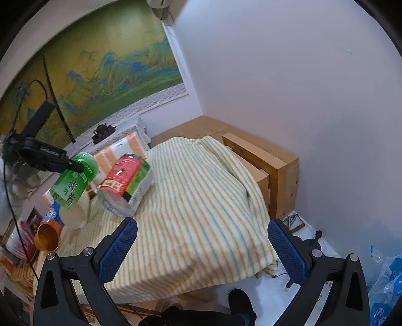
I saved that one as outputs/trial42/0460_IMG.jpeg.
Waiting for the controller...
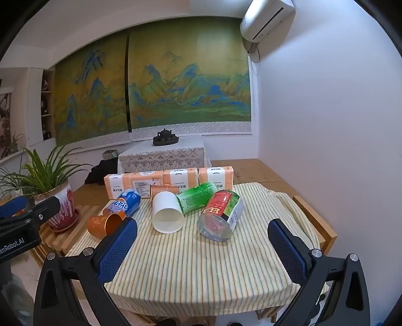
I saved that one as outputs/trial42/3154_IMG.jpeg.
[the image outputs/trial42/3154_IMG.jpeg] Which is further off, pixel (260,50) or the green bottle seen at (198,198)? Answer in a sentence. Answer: Comparing how far pixel (260,50) and the green bottle seen at (198,198) are from the camera, the farther is pixel (260,50).
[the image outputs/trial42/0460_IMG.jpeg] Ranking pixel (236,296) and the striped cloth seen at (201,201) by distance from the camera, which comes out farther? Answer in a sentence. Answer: Comparing the striped cloth seen at (201,201) and pixel (236,296), the more distant object is pixel (236,296).
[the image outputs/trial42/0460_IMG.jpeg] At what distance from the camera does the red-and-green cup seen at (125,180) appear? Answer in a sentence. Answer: The red-and-green cup seen at (125,180) lies at roughly 231 mm from the camera.
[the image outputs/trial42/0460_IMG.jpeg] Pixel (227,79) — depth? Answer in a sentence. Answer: Looking through the camera, pixel (227,79) is about 949 mm away.
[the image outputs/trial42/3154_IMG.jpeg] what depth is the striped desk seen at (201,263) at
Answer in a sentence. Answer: The striped desk seen at (201,263) lies at roughly 261 mm from the camera.
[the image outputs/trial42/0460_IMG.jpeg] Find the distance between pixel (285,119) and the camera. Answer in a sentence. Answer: The estimated depth of pixel (285,119) from the camera is 677 mm.
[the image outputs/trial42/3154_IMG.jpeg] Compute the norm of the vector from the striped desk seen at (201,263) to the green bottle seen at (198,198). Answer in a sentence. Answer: Between the striped desk seen at (201,263) and the green bottle seen at (198,198), the distance is 185 mm.
